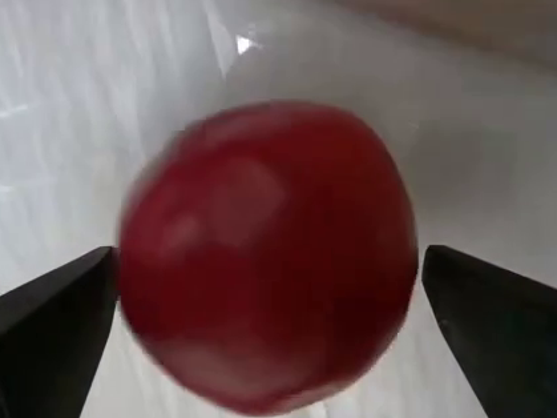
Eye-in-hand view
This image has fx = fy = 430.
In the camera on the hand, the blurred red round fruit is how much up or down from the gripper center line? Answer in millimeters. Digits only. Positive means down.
-15

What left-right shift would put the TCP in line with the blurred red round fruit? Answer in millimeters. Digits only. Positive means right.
-3

